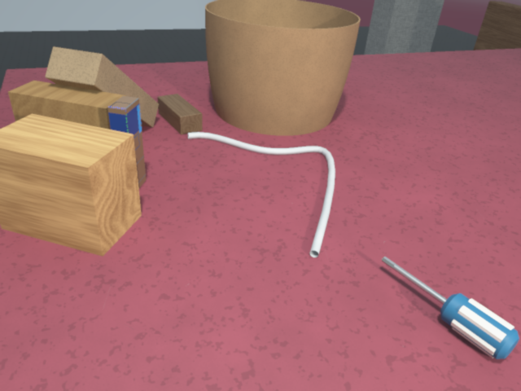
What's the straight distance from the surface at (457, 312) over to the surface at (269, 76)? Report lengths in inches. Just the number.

11.3

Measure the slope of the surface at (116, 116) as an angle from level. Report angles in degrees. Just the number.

90

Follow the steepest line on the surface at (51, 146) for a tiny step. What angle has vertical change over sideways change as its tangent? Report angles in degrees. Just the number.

0

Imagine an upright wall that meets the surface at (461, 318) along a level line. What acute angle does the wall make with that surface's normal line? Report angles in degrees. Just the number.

68

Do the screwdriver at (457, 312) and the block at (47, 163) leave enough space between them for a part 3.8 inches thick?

yep

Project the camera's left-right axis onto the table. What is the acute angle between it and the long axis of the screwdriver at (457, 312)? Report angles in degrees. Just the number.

52

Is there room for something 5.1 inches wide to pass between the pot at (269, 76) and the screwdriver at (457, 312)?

yep

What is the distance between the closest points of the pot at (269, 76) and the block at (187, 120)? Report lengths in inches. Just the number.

1.2

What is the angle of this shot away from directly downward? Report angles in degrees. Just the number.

57

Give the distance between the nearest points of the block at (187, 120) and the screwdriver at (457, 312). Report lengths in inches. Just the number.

10.4

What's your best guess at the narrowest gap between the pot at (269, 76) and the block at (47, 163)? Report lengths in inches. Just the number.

7.1

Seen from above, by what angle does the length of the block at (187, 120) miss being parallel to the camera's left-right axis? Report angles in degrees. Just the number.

57

